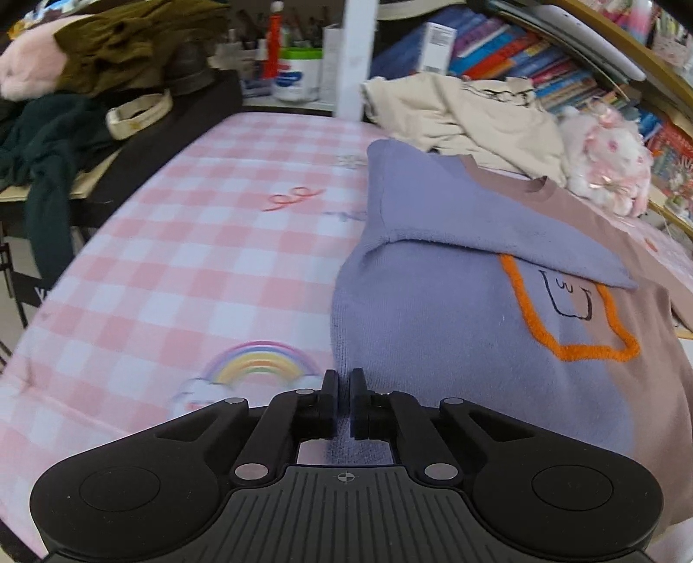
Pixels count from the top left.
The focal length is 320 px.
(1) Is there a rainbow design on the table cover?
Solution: Yes, there is.
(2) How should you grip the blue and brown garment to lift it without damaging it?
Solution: Pinch a fold gently and lift slowly.
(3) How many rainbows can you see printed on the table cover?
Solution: One.
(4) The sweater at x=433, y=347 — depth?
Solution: 17.9 centimetres
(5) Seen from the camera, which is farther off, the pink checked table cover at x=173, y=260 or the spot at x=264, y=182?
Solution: the spot at x=264, y=182
